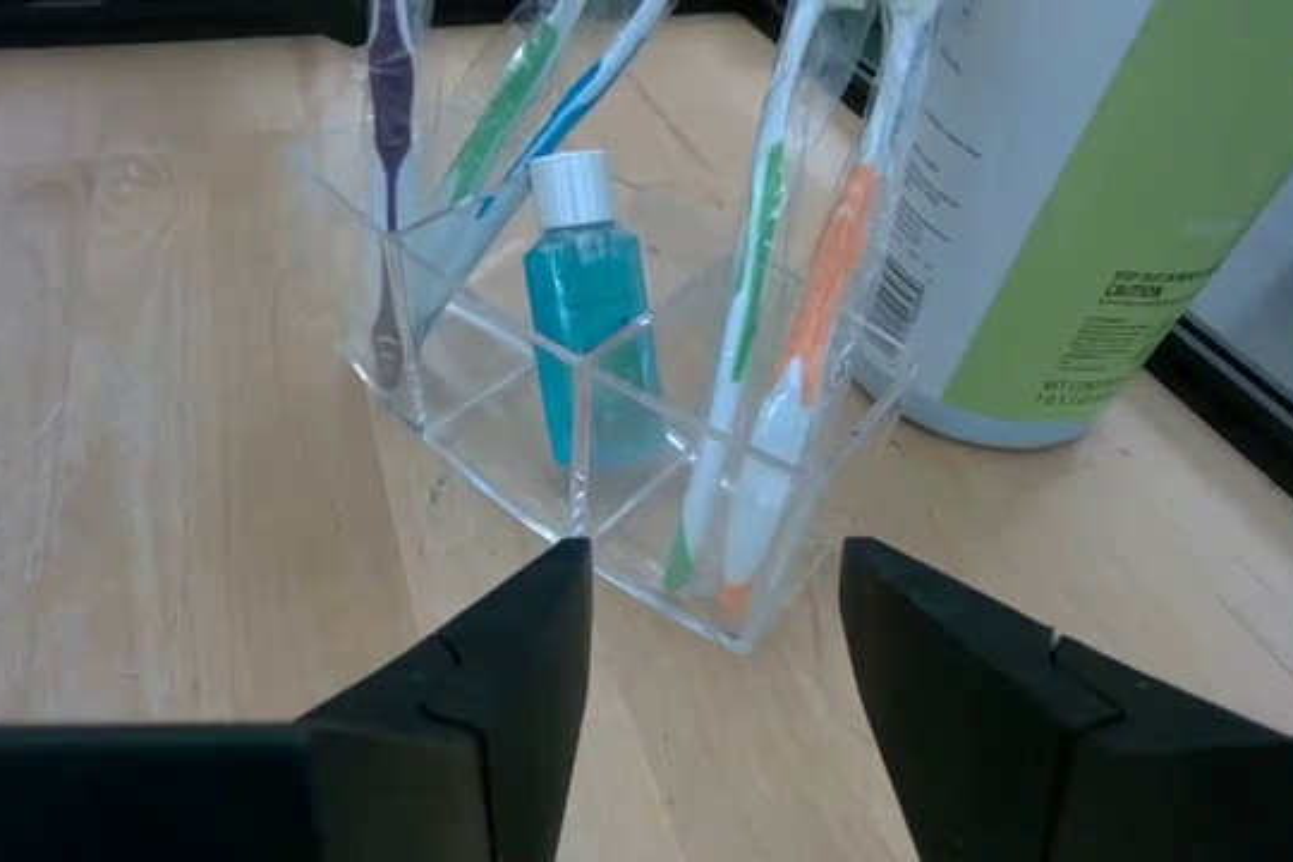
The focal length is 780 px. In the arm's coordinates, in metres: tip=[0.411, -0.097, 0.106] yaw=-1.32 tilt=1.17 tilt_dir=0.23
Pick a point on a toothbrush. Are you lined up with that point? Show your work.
Toothbrush: at (793, 403)
Spot straight below the gripper: (659, 838)
Error right in the image ≈ 0.030 m
Error up in the image ≈ 0.082 m
Image right, in the arm's axes = (cos(yaw), sin(yaw)) = (cos(-1.32), sin(-1.32)) = (0.248, -0.969)
Image up, in the arm's axes = (-sin(yaw), cos(yaw)) = (0.969, 0.248)
Move = error right × image right + error up × image up = 0.030 × (0.248, -0.969) + 0.082 × (0.969, 0.248) = (0.087, -0.009) m
New position = tip + move = (0.411, -0.097) + (0.087, -0.009) = (0.498, -0.106) m
Distance to move = √(0.087² + (-0.009)²) = 0.087 m
Lined up (within 0.02 m)? 0.087 ≥ 0.02, so no
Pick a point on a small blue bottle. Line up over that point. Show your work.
Small blue bottle: at (585, 286)
Spot straight below the gripper: (659, 838)
Error right in the image ≈ -0.025 m
Error up in the image ≈ 0.122 m
Image right, in the arm's axes = (cos(yaw), sin(yaw)) = (cos(-1.32), sin(-1.32)) = (0.248, -0.969)
Image up, in the arm's axes = (-sin(yaw), cos(yaw)) = (0.969, 0.248)
Move = error right × image right + error up × image up = -0.025 × (0.248, -0.969) + 0.122 × (0.969, 0.248) = (0.112, 0.054) m
New position = tip + move = (0.411, -0.097) + (0.112, 0.054) = (0.523, -0.043) m
Distance to move = √(0.112² + 0.054²) = 0.124 m
Lined up to begin with (within 0.02 m)? 0.124 ≥ 0.02, so no
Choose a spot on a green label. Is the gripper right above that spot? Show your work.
Green label: at (1241, 70)
Spot straight below the gripper: (659, 838)
Error right in the image ≈ 0.126 m
Error up in the image ≈ 0.122 m
Image right, in the arm's axes = (cos(yaw), sin(yaw)) = (cos(-1.32), sin(-1.32)) = (0.248, -0.969)
Image up, in the arm's axes = (-sin(yaw), cos(yaw)) = (0.969, 0.248)
Move = error right × image right + error up × image up = 0.126 × (0.248, -0.969) + 0.122 × (0.969, 0.248) = (0.149, -0.092) m
New position = tip + move = (0.411, -0.097) + (0.149, -0.092) = (0.560, -0.189) m
Distance to move = √(0.149² + (-0.092)²) = 0.175 m
Lined up (within 0.02 m)? 0.175 ≥ 0.02, so no
